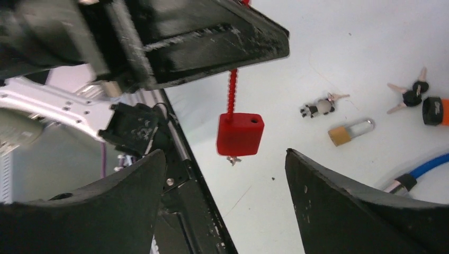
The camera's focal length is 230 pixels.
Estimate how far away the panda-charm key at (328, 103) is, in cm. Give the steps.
Physical size ≈ 9.4 cm
Edges: (302, 116), (347, 94)
Size in the image = sqrt((347 - 302)^2 + (116 - 94)^2) = 50 px
Depth = focal length * physical size / size in the image = 230 * 9.4 / 50 = 43.2 cm
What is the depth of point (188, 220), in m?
0.418
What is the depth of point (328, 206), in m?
0.087
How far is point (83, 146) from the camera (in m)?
0.569
